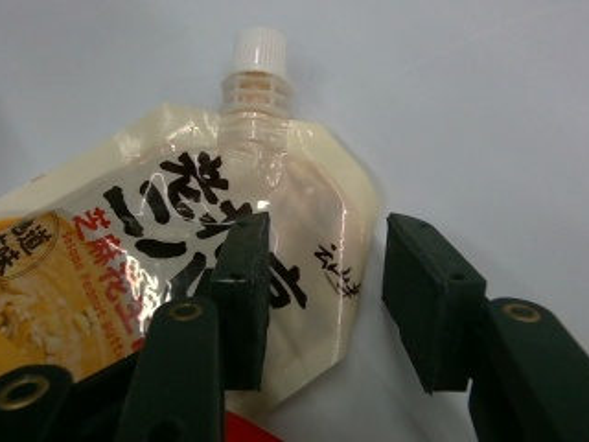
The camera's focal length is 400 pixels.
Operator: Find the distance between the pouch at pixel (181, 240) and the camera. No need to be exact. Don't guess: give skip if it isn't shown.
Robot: 0.11 m
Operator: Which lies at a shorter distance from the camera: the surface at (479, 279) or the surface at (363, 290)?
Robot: the surface at (479, 279)
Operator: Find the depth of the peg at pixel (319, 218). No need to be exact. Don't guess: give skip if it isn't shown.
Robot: skip
